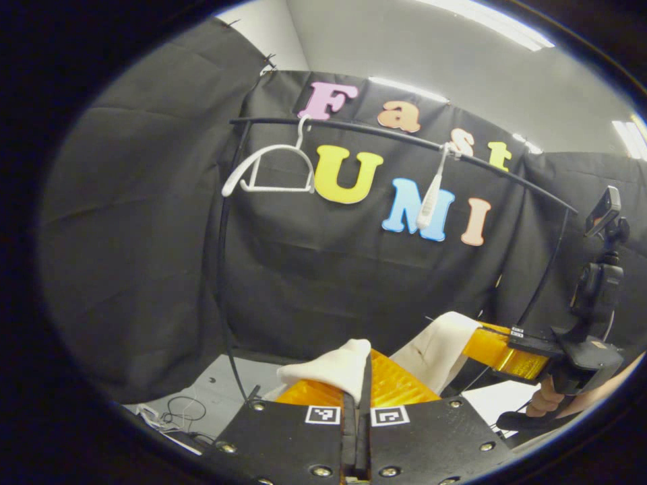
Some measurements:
Question: Estimate the distance from the camera to point [272, 302]. Answer in centimeters. No need to be exact. Format: JSON
Answer: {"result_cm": 111}

Question: Estimate the distance from the camera to point [348, 173]. Answer in centimeters. No need to be exact. Format: JSON
Answer: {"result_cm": 102}

Question: Estimate the distance from the camera to point [287, 314]. Answer in centimeters. No need to be exact. Format: JSON
Answer: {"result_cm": 112}

Question: Estimate the distance from the camera to point [365, 278]. Answer in centimeters. No need to be exact. Format: JSON
Answer: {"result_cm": 105}

